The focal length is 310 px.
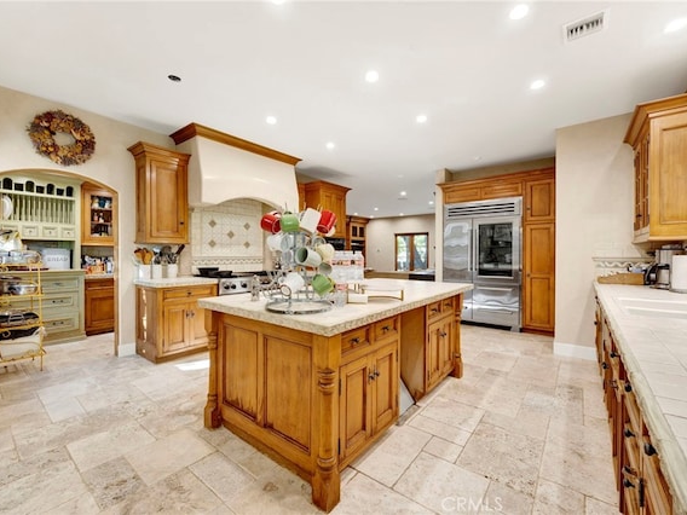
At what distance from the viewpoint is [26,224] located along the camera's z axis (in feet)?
14.5

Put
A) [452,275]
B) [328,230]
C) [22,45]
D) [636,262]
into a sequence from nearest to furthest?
1. [328,230]
2. [22,45]
3. [636,262]
4. [452,275]

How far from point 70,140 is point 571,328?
234 inches

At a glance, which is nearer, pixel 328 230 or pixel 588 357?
pixel 328 230

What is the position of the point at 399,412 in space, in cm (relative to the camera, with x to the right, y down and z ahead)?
(40, 111, 223)

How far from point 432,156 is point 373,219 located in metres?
7.85

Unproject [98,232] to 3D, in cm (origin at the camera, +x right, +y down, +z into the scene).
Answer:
(-407, -41, 512)

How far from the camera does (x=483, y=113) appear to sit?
3.34 m

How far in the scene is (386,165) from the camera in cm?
534

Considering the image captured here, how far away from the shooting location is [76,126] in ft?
10.5

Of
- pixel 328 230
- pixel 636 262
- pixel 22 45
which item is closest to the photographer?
pixel 328 230

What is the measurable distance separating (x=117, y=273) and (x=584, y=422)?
466 centimetres

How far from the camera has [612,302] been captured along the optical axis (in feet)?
7.11

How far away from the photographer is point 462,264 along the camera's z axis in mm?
5302

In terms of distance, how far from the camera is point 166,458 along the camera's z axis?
1814 mm

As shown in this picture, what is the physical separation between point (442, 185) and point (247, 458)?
498 centimetres

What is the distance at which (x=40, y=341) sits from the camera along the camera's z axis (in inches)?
126

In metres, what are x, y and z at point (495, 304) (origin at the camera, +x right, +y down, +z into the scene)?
(2.44, 0.75, 5.04)

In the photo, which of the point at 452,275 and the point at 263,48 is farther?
the point at 452,275

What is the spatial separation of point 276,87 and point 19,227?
14.6 feet

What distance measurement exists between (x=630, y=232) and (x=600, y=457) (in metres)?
2.65

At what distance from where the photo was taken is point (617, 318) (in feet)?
5.41

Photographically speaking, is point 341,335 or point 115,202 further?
point 115,202
